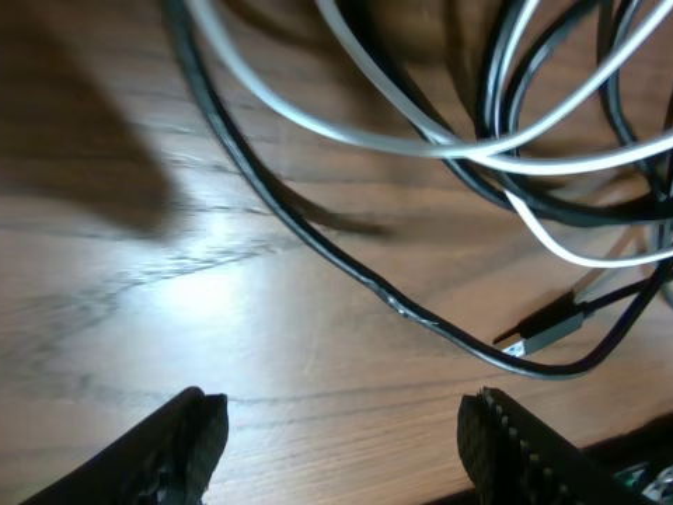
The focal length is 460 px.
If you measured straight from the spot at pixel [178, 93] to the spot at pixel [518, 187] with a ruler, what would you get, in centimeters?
9.5 centimeters
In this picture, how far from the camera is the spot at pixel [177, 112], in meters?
0.095 meters
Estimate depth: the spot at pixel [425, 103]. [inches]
4.5 inches
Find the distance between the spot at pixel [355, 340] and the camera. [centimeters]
16.0 centimeters
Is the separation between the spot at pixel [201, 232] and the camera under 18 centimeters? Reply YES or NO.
YES
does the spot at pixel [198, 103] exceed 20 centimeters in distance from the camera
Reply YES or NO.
NO
